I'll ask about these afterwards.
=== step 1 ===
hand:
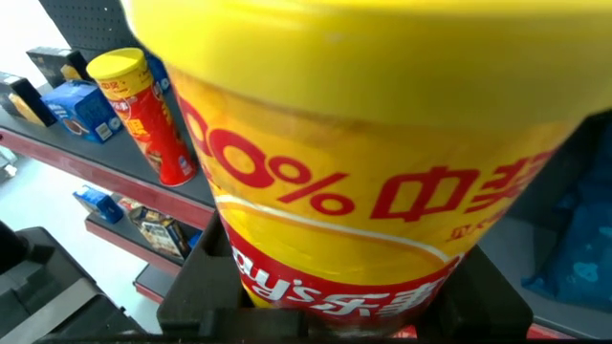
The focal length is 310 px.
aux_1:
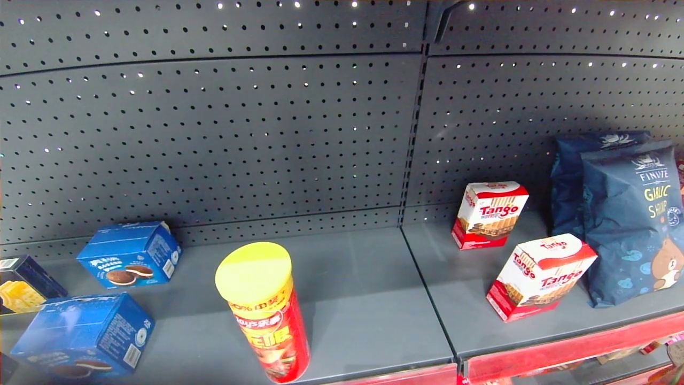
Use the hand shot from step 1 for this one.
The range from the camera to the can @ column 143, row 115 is 17 in.
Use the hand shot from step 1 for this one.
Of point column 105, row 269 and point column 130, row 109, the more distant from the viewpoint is point column 105, row 269.
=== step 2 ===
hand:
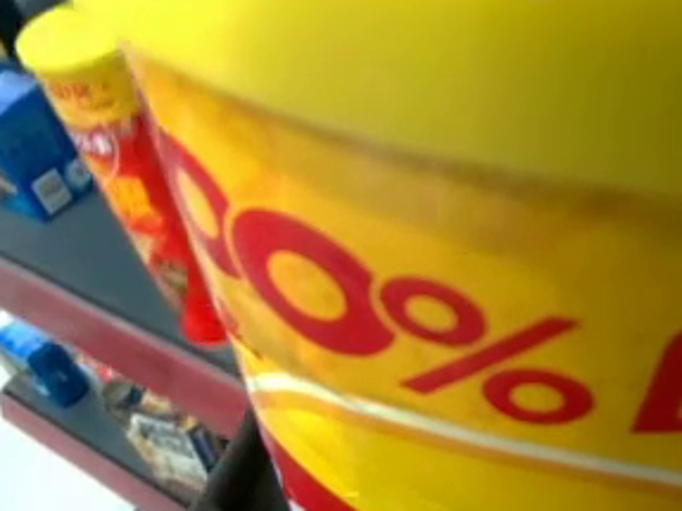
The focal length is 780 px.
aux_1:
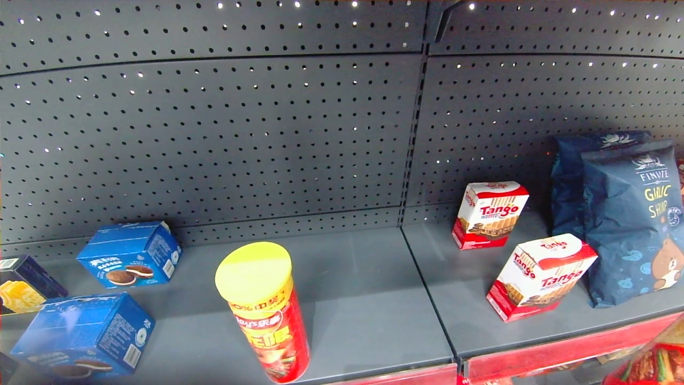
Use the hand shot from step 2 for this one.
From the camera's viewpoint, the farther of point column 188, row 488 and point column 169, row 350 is point column 188, row 488.
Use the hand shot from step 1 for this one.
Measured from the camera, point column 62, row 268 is 21 in away.
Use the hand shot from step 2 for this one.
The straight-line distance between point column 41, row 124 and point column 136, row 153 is 11 in.
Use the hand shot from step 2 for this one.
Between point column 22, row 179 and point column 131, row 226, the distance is 10 in.
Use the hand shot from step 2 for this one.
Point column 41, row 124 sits 27 in from the camera.
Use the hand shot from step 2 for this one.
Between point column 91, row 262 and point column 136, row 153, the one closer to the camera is point column 136, row 153.
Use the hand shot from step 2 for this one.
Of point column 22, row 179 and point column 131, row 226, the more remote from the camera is point column 22, row 179.
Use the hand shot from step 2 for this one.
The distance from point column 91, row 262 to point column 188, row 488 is 15 in.
